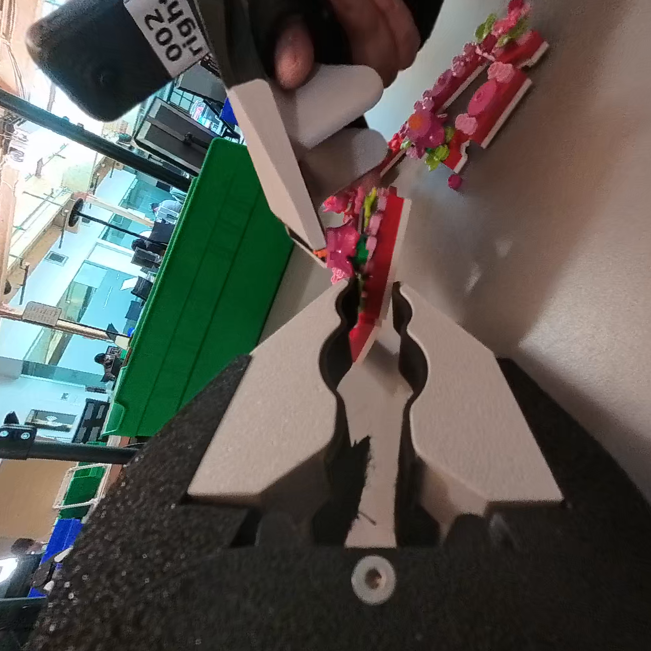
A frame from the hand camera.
### depth from camera for the white underside near (398, 244)
Depth: 14 cm.

### depth from camera for the magenta flower near (342, 244)
Depth: 14 cm.

### depth from camera for pixel (640, 393)
Depth: 9 cm.

### depth from camera for pixel (149, 5)
Depth: 19 cm.

### depth from camera for pixel (478, 554)
Depth: 5 cm.

### depth from camera for pixel (169, 406)
Depth: 37 cm.

### Q: distance between pixel (564, 427) and the magenta flower near (342, 244)?
It comes to 10 cm.

